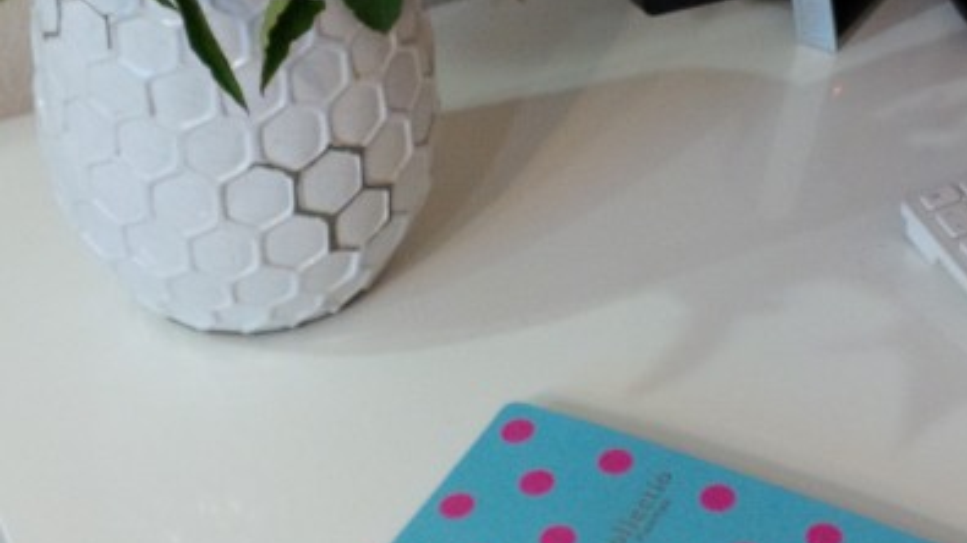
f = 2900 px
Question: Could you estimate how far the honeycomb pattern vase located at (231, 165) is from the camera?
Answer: ~116.6 cm.

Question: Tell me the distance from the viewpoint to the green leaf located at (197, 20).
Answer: ~107.8 cm.

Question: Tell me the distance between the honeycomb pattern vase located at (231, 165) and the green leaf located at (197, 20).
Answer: ~10.6 cm.

